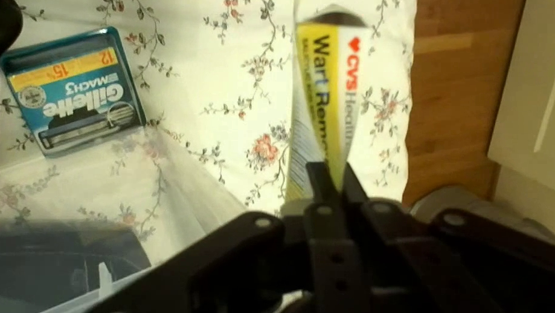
In terms of distance to the camera, which is greater: point [435, 258] or point [518, 47]?
Point [518, 47].
need distance point [470, 5] to point [450, 62]
0.7 feet.
Distance from point [259, 136] to point [435, 258]?
1.4 feet.
Next: point [259, 136] or point [450, 62], which is closer to the camera?
Point [259, 136].
Guess how far point [238, 161] is from the lens.
1.7 feet.
How far does the camera sit from point [545, 76]?
5.7 feet.
How much distance separates the camera from point [470, 5]?
5.3 feet.
What's the distance between point [518, 47] and point [238, 161]?
5.5 feet.
